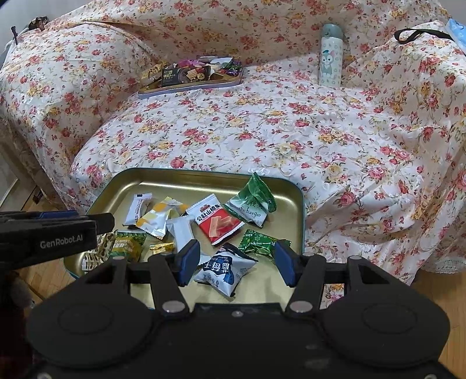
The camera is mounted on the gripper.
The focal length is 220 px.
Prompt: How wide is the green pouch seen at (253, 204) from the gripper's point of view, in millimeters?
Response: 55

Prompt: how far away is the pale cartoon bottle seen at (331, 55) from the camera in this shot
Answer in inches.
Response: 18.5

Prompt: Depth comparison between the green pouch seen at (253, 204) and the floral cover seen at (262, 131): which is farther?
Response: floral cover

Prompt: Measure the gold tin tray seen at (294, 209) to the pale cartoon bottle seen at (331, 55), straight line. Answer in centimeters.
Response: 46.6

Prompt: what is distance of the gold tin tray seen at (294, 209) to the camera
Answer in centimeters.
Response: 29.5

